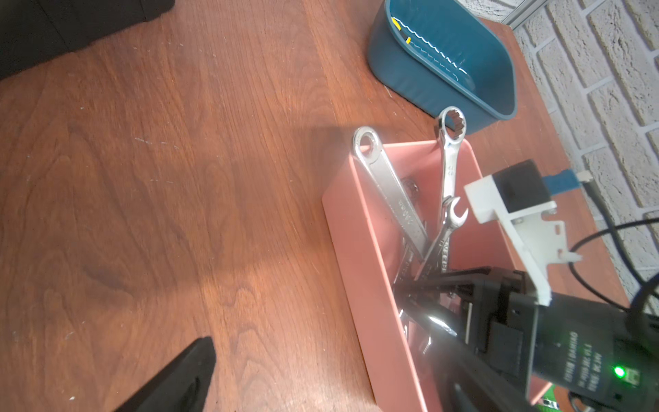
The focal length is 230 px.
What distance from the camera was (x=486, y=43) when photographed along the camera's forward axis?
412 mm

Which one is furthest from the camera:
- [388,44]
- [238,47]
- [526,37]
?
[526,37]

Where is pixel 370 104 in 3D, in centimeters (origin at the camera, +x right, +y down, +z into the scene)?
(6.3, -13.9, 33.2)

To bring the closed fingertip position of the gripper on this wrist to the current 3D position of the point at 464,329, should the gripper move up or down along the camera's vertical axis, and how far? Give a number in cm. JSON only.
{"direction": "down", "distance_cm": 3.6}

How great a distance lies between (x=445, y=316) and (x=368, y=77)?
31.0 centimetres

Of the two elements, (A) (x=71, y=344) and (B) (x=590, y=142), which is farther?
(B) (x=590, y=142)

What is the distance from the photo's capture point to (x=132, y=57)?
221mm

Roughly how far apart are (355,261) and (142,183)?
7.79 inches

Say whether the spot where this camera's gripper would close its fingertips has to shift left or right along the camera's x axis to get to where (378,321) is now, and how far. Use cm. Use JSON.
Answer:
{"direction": "right", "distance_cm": 4.3}

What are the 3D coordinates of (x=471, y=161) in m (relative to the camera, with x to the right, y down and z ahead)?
(0.159, -0.047, 0.252)

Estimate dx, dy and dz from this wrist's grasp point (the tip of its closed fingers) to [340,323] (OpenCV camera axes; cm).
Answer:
(1.4, 6.0, 13.9)

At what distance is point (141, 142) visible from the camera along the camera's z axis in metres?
0.207

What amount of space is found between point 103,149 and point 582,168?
91.9 cm

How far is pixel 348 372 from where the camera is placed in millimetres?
226

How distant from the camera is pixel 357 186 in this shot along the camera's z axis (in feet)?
0.592

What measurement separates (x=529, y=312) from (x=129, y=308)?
0.283 meters

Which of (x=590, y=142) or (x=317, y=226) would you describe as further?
(x=590, y=142)

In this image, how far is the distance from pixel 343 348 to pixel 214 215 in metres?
0.175

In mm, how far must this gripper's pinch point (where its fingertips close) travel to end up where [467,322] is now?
134

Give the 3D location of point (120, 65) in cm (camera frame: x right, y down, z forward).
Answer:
(-19.3, -12.5, 21.5)

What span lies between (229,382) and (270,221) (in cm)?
13.1

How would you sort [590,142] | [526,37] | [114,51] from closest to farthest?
1. [114,51]
2. [590,142]
3. [526,37]

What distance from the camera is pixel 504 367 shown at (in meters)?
0.149

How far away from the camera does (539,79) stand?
2.040 ft

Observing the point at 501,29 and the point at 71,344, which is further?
the point at 501,29

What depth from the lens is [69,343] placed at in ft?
0.525

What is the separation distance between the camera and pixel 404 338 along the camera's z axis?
6.51 inches
